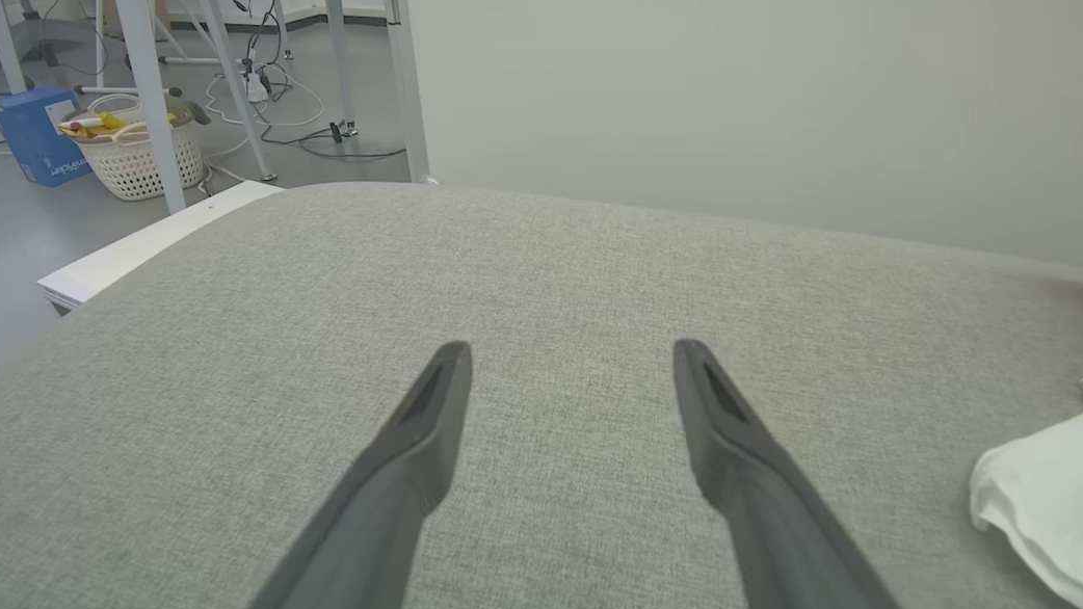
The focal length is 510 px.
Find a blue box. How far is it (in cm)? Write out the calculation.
Location: (28, 112)
Opposite edges: (29, 90), (55, 185)
Apparent size = √((55 − 29)² + (185 − 90)²) = 98 px
True size ≈ 21.3 cm
Depth = focal length × true size ÷ apparent size = 510 × 21.3 ÷ 98 = 110.8 cm
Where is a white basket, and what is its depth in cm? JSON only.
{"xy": [121, 159], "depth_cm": 105.4}
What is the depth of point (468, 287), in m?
0.266
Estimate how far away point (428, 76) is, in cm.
58.5
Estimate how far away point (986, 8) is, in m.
0.411
